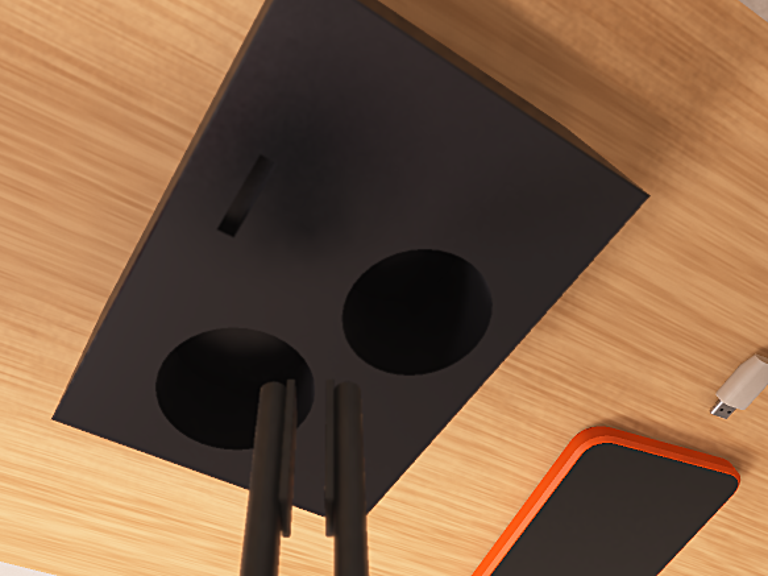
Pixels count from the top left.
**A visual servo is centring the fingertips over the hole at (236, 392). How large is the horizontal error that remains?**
3.2 centimeters

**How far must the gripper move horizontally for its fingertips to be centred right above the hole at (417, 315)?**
2.6 centimeters

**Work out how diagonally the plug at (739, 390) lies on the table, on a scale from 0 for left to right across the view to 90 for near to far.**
65 degrees

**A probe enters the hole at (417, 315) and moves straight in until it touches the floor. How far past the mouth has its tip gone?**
3.5 centimeters

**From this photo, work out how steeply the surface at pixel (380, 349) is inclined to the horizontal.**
90 degrees

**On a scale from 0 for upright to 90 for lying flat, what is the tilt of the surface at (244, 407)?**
0 degrees

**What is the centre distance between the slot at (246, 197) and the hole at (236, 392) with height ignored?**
5.3 centimeters

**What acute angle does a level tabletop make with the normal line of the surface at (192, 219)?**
90 degrees

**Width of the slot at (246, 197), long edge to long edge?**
0.4 centimeters

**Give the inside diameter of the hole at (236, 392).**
3.9 centimeters

